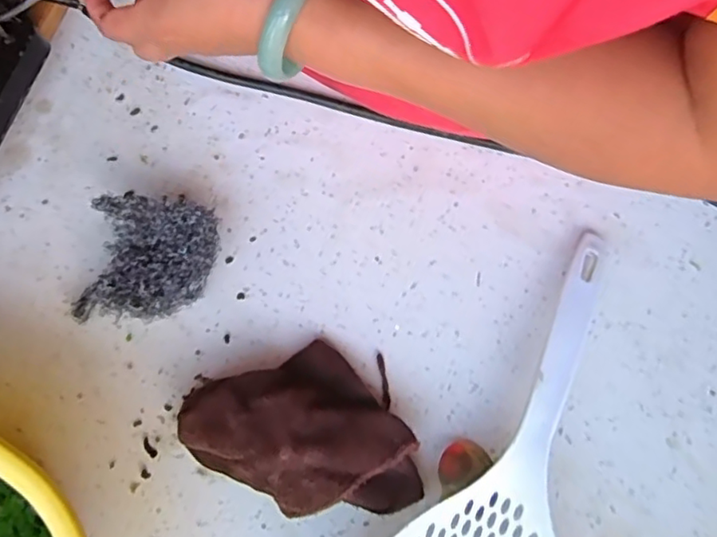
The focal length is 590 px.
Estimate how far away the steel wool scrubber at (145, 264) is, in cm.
40.9
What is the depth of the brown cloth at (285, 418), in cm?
36.9
